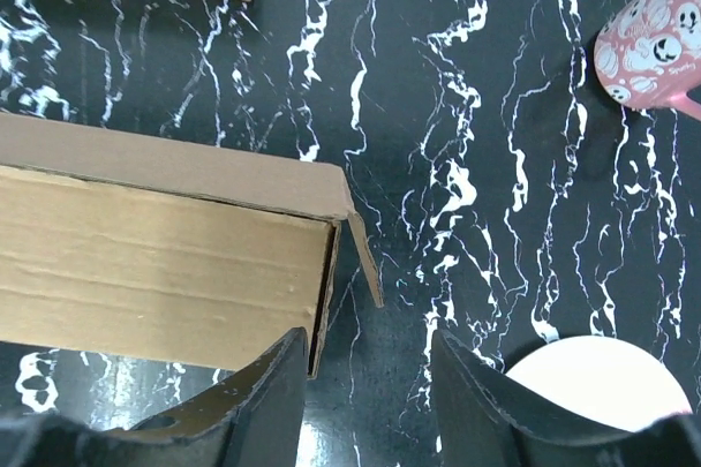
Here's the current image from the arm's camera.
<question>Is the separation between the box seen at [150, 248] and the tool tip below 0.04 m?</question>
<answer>No</answer>
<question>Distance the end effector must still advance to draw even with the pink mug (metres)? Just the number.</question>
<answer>0.26</answer>
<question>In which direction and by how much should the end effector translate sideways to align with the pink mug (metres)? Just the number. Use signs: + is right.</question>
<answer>+0.21</answer>
